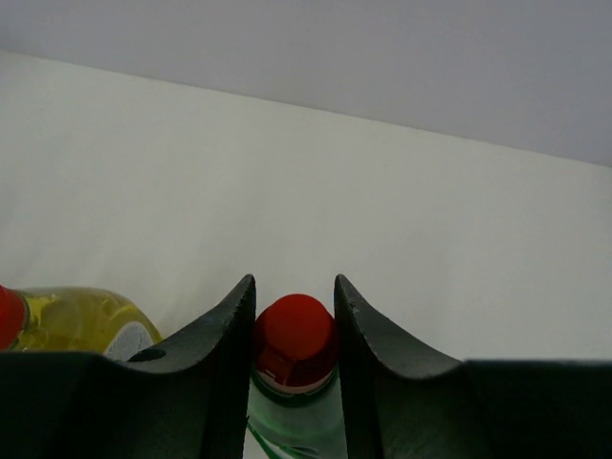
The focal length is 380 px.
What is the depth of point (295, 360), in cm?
10.5
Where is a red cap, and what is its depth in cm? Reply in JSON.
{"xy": [11, 303], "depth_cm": 13.5}
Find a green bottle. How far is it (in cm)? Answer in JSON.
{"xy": [296, 421], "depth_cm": 12.4}
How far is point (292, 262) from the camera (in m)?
0.362
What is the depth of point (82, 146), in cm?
42.4
